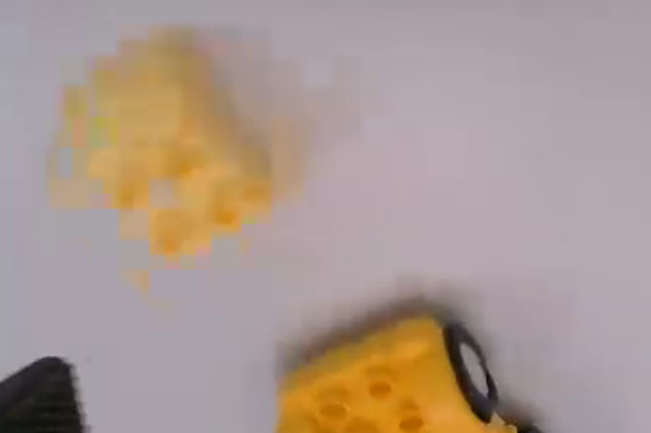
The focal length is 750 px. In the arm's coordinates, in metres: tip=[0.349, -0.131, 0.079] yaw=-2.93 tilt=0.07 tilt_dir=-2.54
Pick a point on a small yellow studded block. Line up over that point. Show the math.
Small yellow studded block: at (154, 144)
Where the gripper would land: (385, 86)
Offset right in the picture ≈ -0.056 m
Offset up in the picture ≈ -0.007 m
Picture right, in the arm's axes = (cos(yaw), sin(yaw)) = (cos(-2.93), sin(-2.93)) = (-0.978, -0.210)
Picture up, in the arm's axes = (-sin(yaw), cos(yaw)) = (0.210, -0.978)
Move = offset right × picture right + offset up × picture up = -0.056 × (-0.978, -0.210) + (-0.007) × (0.210, -0.978) = (0.053, 0.019) m
Goal = tip + move = (0.349, -0.131) + (0.053, 0.019) = (0.402, -0.112) m
Distance to move = √(0.053² + 0.019²) = 0.056 m
Lined up before the move (within 0.02 m)? 0.056 ≥ 0.02, so no
